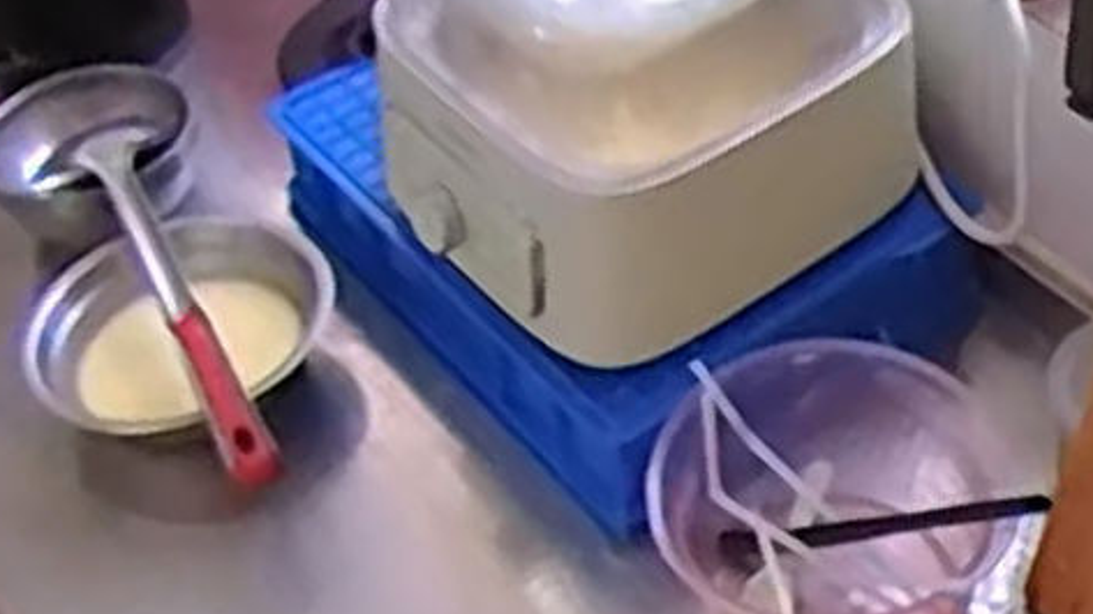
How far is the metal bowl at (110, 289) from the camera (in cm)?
95.1
